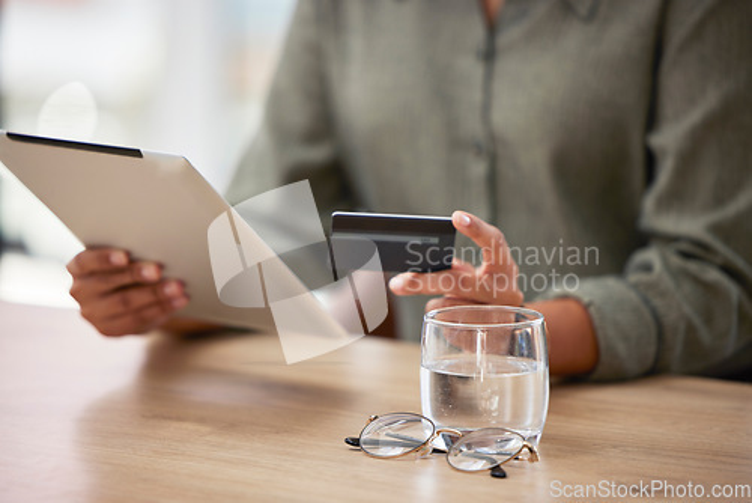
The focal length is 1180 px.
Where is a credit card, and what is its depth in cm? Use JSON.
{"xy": [391, 241], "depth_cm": 82.1}
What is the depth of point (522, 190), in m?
1.183
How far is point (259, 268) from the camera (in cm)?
86.7
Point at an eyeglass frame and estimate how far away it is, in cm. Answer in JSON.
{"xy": [447, 452], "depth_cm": 75.6}
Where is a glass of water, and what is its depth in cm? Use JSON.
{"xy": [486, 369], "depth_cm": 74.9}
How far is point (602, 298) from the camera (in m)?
0.971
